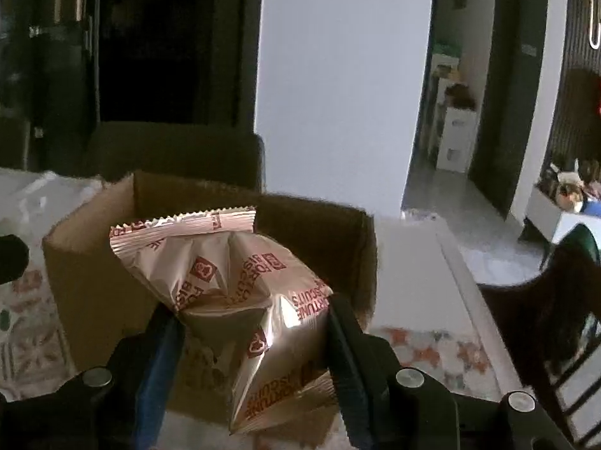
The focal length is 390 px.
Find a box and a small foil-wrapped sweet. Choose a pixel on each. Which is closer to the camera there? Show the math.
Box: pixel (104, 306), depth ≈ 25.3 cm
Small foil-wrapped sweet: pixel (255, 306), depth ≈ 9.4 cm
Compare the depths: 9.4 < 25.3
Closer: small foil-wrapped sweet
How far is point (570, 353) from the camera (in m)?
0.43
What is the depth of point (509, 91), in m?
2.55
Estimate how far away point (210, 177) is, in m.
0.74
